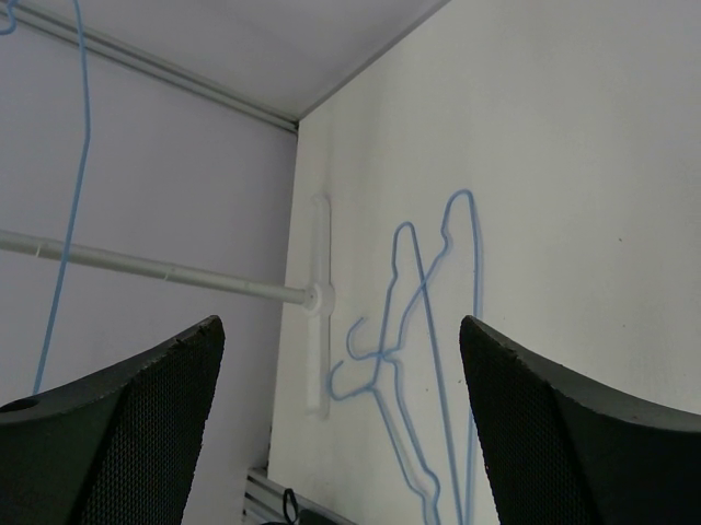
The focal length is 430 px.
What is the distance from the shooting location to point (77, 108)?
0.726 metres

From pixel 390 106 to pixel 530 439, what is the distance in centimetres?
64.1

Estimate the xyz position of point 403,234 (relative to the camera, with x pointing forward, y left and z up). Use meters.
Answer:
(0.585, -0.072, 0.043)

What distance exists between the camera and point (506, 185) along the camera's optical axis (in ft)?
1.524

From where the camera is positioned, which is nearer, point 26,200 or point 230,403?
point 26,200

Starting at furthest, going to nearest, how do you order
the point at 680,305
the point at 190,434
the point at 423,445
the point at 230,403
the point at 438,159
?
the point at 230,403, the point at 438,159, the point at 423,445, the point at 680,305, the point at 190,434

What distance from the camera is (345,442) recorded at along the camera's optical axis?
1.959 feet

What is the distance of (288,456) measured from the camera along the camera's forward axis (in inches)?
27.93

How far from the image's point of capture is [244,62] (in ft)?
2.615

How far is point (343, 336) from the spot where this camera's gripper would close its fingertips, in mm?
508

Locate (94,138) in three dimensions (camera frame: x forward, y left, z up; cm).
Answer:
(73.4, 44.2, 22.1)

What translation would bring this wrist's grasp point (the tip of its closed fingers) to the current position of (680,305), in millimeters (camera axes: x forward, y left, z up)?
(169, -251, -10)

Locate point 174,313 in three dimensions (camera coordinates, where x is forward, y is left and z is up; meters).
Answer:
(0.767, 0.315, -0.085)

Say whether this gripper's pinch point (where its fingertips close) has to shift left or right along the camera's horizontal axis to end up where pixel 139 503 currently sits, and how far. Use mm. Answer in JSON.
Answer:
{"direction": "left", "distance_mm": 40}

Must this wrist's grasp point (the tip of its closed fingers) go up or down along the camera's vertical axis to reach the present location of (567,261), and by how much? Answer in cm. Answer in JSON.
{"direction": "up", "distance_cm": 2.4}

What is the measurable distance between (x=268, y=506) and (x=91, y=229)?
55.7 centimetres

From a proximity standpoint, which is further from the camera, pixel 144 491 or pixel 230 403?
pixel 230 403

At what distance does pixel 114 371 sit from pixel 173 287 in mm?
730

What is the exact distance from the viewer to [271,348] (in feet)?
2.841

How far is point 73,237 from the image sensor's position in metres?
0.694

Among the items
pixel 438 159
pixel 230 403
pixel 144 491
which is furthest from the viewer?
pixel 230 403

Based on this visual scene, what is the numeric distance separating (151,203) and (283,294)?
12.92 inches

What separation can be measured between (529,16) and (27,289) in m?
0.783

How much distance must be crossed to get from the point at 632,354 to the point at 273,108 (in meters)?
0.823

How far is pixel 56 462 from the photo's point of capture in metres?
0.063

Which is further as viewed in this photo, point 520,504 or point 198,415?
point 198,415

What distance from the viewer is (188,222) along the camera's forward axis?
809mm
